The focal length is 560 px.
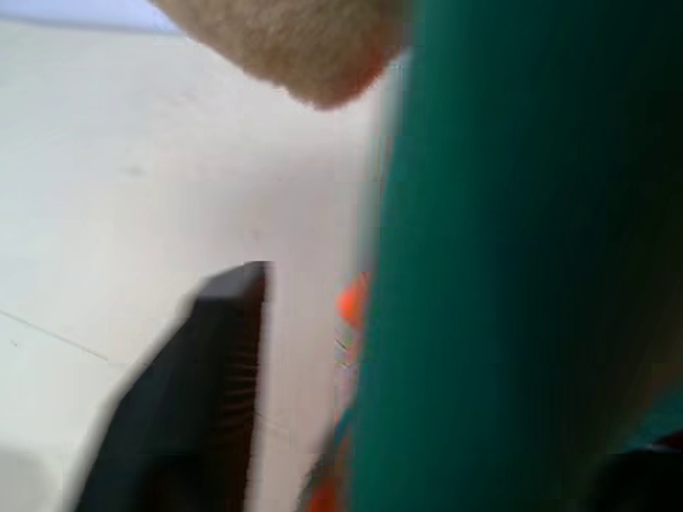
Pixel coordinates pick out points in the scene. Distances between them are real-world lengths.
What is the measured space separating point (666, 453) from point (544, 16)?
0.177ft

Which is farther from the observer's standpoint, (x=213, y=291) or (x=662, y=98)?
(x=213, y=291)

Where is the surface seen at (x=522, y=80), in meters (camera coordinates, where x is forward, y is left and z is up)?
(0.053, -0.017, 0.017)

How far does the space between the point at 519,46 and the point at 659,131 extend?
0.052 ft

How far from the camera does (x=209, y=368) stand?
0.070m

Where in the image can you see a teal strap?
[517, 264]

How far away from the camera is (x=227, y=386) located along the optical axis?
70 mm

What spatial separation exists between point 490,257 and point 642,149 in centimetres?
1.8

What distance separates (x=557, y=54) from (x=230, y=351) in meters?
0.051

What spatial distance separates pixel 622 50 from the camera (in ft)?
0.171

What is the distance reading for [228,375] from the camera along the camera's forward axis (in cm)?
7.1

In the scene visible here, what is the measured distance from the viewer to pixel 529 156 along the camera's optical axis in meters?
0.054

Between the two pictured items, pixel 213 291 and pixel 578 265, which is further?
pixel 213 291

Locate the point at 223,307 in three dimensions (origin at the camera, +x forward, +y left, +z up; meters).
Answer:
(0.080, 0.017, -0.007)

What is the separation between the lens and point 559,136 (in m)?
0.054

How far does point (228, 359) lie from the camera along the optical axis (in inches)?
2.85

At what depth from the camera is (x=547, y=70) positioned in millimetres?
53
